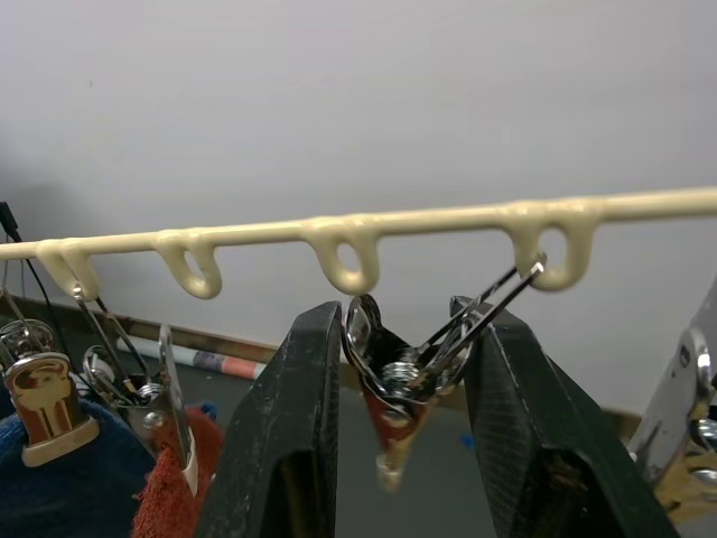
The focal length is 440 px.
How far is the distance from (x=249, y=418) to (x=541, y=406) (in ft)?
0.145

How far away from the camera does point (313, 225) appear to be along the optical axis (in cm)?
7.0

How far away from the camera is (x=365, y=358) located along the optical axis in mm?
93

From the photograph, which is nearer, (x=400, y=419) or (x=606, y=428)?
(x=606, y=428)

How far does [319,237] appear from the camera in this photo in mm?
70

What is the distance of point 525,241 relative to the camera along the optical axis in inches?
2.73

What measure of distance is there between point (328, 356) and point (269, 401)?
0.013 meters

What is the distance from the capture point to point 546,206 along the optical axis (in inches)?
2.67

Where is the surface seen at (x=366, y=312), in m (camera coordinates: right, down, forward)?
(0.002, 0.010, 0.095)

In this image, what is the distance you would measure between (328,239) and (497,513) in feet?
0.183

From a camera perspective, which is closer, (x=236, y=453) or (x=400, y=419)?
(x=236, y=453)

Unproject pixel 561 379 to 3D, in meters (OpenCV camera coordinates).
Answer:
(0.033, 0.018, 0.070)

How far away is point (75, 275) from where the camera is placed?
98 millimetres

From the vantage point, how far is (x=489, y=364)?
8.0 cm

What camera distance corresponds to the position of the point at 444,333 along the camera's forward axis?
9.4 centimetres

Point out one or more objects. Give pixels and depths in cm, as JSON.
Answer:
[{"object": "empty metal clip", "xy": [413, 360], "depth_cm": 9.0}]
